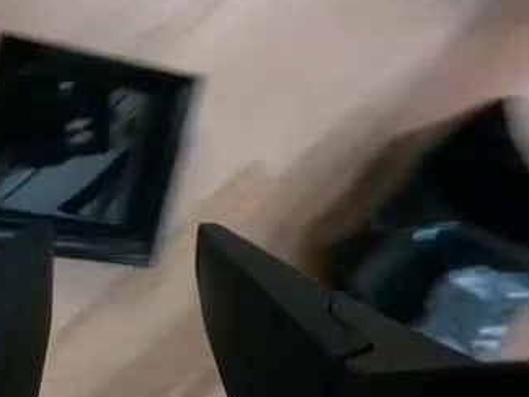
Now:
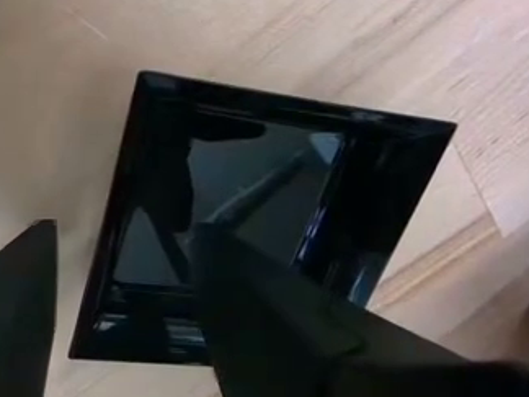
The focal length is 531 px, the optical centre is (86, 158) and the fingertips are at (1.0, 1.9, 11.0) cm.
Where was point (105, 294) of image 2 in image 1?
out of view
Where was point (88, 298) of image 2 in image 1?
out of view
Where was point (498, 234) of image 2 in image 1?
[269, 177]
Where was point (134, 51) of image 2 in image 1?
[7, 24]
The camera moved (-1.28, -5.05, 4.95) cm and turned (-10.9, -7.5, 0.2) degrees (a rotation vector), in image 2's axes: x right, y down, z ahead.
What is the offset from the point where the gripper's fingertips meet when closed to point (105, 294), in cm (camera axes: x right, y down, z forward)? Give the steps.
In image 1: out of view, so can't triangulate
Estimated depth ≈ 12.0 cm
Right of the camera = (x - centre x) * depth / focal length = (105 - 86) * 12.0 / 531 = 0.4 cm
Down from the camera = (y - centre y) * depth / focal length = (294 - 158) * 12.0 / 531 = 3.1 cm
From the fingertips = (right, down, depth) - fingertips = (0.4, 3.1, 12.0) - (1.0, 1.9, 11.0) = (-0.6, 1.2, 1.0) cm
Between the fingers? maybe
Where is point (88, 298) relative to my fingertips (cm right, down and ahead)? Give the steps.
In image 1: out of view, so can't triangulate
Estimated depth ≈ 12.0 cm
Right of the camera = (x - centre x) * depth / focal length = (88 - 86) * 12.0 / 531 = 0.0 cm
Down from the camera = (y - centre y) * depth / focal length = (298 - 158) * 12.0 / 531 = 3.2 cm
From the fingertips = (right, down, depth) - fingertips = (0.0, 3.2, 12.0) - (1.0, 1.9, 11.0) = (-1.0, 1.3, 1.0) cm
Between the fingers? maybe
